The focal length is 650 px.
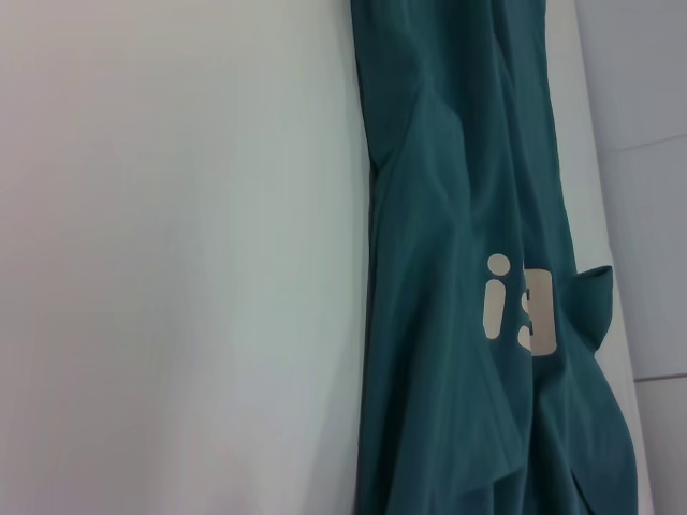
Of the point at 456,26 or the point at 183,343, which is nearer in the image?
the point at 183,343

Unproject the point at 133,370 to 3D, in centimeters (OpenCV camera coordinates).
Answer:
(-4.6, 2.5, 14.8)

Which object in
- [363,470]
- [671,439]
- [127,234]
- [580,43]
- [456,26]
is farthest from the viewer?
[580,43]

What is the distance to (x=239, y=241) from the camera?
7.48 inches

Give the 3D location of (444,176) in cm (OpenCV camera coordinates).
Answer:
(5.2, -4.1, 31.2)

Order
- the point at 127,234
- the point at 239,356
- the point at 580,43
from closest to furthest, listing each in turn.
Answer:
the point at 127,234 → the point at 239,356 → the point at 580,43

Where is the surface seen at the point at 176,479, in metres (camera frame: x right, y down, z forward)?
(-0.037, 0.051, 0.155)

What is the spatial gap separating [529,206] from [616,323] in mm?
565

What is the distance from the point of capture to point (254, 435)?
18.1 centimetres

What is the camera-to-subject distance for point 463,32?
1.362ft

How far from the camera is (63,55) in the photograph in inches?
5.81

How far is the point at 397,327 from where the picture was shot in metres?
0.251

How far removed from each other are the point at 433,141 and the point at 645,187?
906 mm

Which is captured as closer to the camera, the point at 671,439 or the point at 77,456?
the point at 77,456

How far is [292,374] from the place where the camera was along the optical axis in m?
0.201

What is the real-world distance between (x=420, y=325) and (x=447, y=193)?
81 millimetres

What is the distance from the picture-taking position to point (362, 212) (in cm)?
26.5

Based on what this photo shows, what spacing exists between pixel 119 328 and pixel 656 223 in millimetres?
1063

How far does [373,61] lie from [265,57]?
0.252ft

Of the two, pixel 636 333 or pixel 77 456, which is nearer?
pixel 77 456

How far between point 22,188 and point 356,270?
0.459 ft

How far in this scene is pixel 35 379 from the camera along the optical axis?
0.416 feet

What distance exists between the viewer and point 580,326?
0.562 meters
